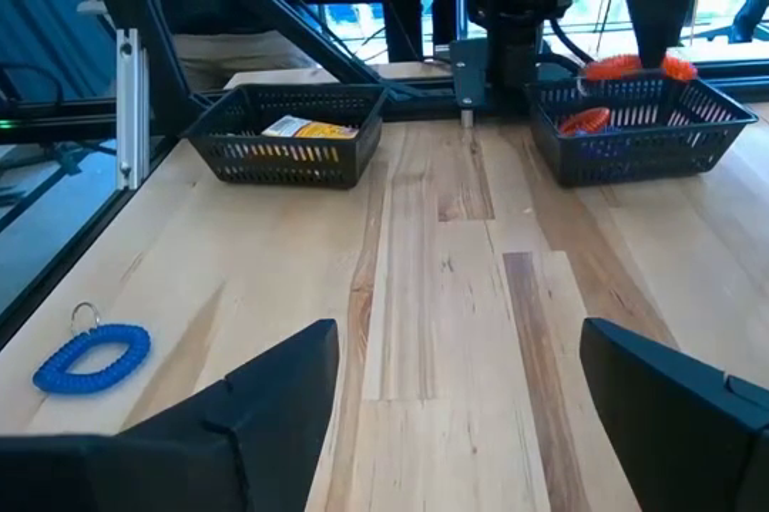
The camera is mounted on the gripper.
<question>From the camera's view, does the blue coil at (63, 383) sit to the right or to the left of the orange coil at (588, 121)?
1) right
2) left</question>
<answer>2</answer>
<question>Looking at this image, would you say the basket at (249, 157) sits within 200 mm of the gripper's fingertips in a direct line?
1) Yes
2) No</question>
<answer>2</answer>
<question>Is the orange coil at (588, 121) at a larger or smaller distance from the camera than the blue coil at (63, 383)? Select farther or closer.
1) farther
2) closer</question>
<answer>1</answer>
